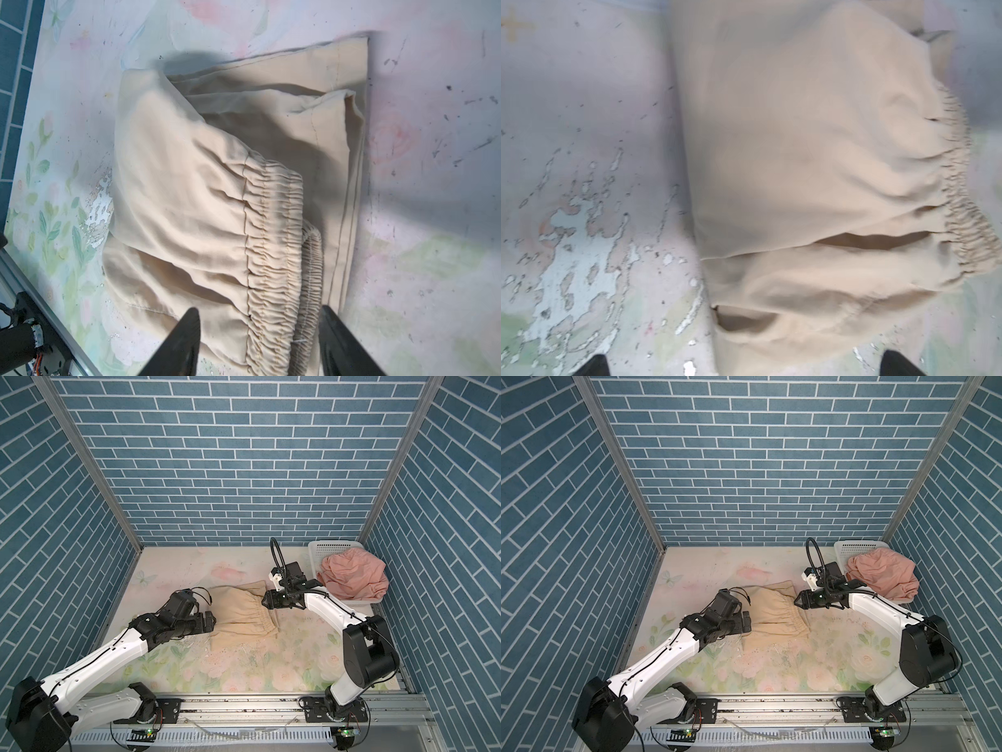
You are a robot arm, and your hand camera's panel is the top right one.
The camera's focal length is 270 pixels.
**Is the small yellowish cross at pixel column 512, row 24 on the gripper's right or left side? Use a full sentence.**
The small yellowish cross at pixel column 512, row 24 is positioned to the gripper's left.

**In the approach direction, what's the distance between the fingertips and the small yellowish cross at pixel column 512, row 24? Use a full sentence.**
In the gripper's forward direction, the gap from the tips to the small yellowish cross at pixel column 512, row 24 measures 6.1 inches.

